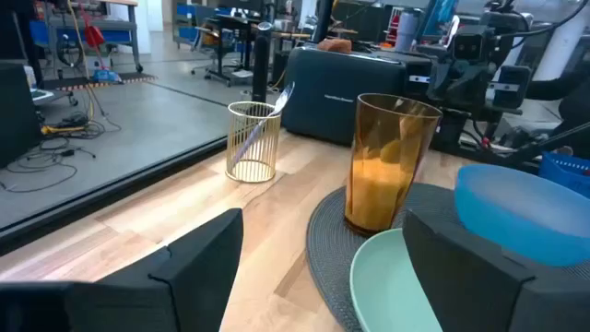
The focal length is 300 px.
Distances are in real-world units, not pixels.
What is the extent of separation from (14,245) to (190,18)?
5.538 m

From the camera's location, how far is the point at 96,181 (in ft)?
6.579

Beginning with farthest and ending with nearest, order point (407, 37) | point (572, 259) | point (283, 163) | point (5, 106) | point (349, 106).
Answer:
point (5, 106)
point (407, 37)
point (349, 106)
point (283, 163)
point (572, 259)

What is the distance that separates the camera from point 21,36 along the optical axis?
9.428 feet

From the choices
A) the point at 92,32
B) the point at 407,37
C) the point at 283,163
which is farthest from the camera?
the point at 92,32

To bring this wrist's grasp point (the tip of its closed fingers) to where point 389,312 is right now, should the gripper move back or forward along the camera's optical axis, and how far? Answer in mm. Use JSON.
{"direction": "forward", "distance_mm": 153}

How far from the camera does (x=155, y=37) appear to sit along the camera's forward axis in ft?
17.713

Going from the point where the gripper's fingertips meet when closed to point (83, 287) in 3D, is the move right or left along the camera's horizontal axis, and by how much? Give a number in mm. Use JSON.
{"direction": "left", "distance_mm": 37}

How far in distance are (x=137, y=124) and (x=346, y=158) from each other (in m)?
2.973

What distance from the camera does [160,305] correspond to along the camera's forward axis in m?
0.055

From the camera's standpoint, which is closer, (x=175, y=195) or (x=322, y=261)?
(x=322, y=261)

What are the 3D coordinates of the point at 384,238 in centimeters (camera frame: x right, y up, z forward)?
(9.2, -7.3, 31.6)

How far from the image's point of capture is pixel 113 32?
13.103ft

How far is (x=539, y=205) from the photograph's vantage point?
0.431 metres

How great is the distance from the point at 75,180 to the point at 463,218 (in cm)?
233.7

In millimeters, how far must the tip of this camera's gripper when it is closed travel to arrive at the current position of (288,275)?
206

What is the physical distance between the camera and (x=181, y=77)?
15.817 ft

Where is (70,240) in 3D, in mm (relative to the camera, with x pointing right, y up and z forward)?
(-232, -73, 302)

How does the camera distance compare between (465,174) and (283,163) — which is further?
(283,163)

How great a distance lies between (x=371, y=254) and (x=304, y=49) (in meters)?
0.430

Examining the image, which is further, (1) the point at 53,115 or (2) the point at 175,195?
(1) the point at 53,115

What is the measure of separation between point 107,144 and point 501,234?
9.418 feet

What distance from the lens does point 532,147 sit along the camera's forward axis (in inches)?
24.36

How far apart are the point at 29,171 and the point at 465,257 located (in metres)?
2.685

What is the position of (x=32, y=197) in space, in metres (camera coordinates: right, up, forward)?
(-1.584, -0.172, 1.767)

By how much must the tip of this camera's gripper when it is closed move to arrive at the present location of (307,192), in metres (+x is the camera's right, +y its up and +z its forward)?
(0.005, -0.016, 0.339)

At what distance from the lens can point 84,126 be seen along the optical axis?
107.85 inches
